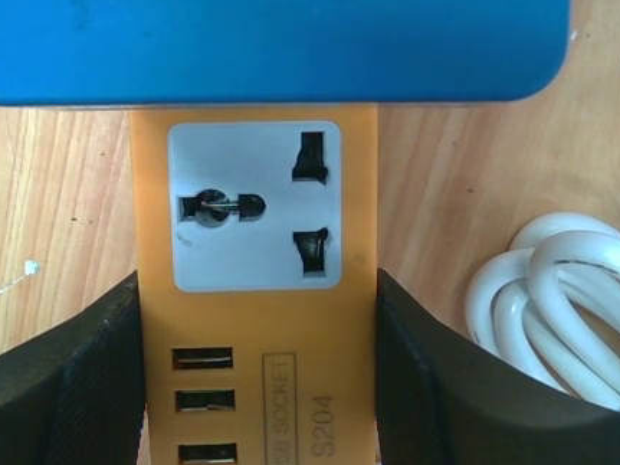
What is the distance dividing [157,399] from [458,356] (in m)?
0.07

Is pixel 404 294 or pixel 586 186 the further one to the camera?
pixel 586 186

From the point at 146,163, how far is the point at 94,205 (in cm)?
5.3

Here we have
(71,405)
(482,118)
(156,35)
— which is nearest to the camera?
(156,35)

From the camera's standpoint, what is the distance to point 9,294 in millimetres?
171

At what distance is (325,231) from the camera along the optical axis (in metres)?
0.12

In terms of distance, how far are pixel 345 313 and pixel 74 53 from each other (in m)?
0.08

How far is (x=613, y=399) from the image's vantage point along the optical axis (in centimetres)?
15.9

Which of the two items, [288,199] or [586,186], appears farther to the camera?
[586,186]

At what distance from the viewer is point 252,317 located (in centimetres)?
12.6

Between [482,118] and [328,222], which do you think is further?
[482,118]

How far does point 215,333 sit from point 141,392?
0.065 feet

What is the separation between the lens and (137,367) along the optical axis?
4.90 inches

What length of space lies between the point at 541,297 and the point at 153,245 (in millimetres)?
89

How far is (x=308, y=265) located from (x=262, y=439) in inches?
1.58

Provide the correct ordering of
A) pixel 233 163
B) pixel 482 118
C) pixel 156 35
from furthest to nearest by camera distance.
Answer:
1. pixel 482 118
2. pixel 233 163
3. pixel 156 35

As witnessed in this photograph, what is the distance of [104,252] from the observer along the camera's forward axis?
16.7cm

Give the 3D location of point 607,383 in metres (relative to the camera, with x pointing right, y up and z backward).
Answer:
(0.075, -0.038, -0.159)

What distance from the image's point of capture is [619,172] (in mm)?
159

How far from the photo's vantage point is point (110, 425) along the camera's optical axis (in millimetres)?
106

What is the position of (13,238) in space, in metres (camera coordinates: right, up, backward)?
(-0.081, -0.002, -0.166)

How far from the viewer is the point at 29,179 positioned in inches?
6.36

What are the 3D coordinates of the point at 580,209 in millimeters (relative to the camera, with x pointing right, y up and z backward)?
(70, 6, -162)
